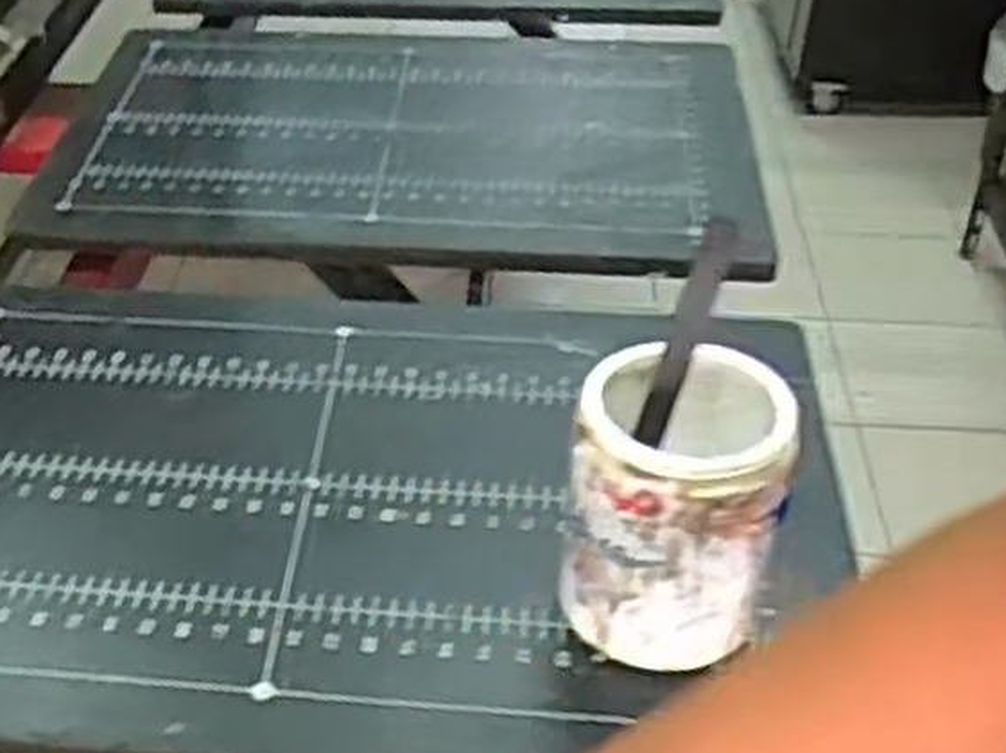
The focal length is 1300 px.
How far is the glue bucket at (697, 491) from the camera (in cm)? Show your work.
Opposite edges: (660, 342), (660, 673)
Real size ≈ 16.5 cm
Size in pixels = 673 - 342 = 331 px
Depth = focal length × real size / size in pixels = 1300 × 16.5 / 331 = 64.8 cm
